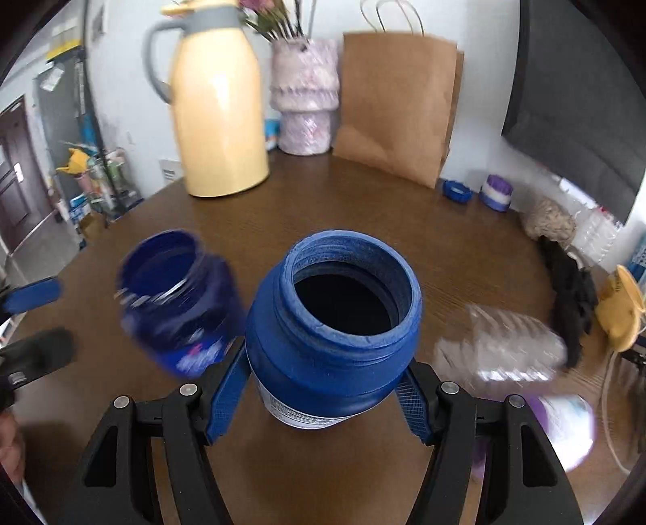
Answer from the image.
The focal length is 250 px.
From the viewpoint of this photo, the spot at (456, 397) is 2.7 in away.
Of the pair the spot at (259, 118) and the spot at (444, 324), the one farther out is the spot at (259, 118).
Looking at the spot at (449, 354) and the pink vase seen at (303, 97), what sits nearer the lens is the spot at (449, 354).
